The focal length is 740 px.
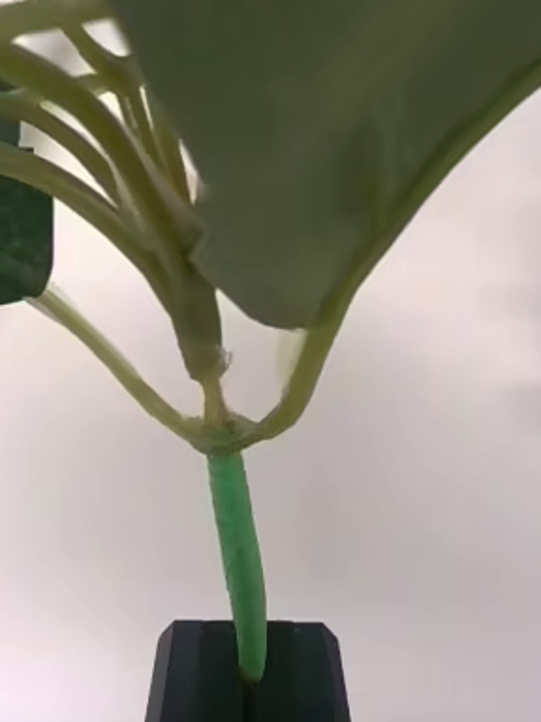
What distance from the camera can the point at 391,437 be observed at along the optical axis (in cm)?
31.2

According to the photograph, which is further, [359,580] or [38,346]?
[359,580]

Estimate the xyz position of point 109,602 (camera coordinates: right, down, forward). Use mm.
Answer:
(-64, 96, 305)

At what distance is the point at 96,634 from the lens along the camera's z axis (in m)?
0.306

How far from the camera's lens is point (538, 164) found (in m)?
0.308

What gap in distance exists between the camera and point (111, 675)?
308 mm

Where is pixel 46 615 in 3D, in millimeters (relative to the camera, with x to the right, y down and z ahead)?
(-89, 100, 302)

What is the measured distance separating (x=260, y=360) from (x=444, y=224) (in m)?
0.096

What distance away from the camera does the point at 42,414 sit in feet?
0.964

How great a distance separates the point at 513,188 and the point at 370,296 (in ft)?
0.253

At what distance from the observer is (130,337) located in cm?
29.5

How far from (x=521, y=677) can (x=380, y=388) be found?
0.138m

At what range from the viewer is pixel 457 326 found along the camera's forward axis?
0.311 metres

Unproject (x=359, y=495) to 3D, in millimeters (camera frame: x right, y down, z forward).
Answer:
(37, 55, 313)

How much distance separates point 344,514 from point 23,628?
13.6 centimetres

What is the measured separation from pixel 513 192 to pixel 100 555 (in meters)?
0.227

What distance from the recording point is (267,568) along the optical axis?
1.021 feet

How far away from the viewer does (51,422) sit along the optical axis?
295 mm

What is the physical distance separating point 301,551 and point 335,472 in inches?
1.38
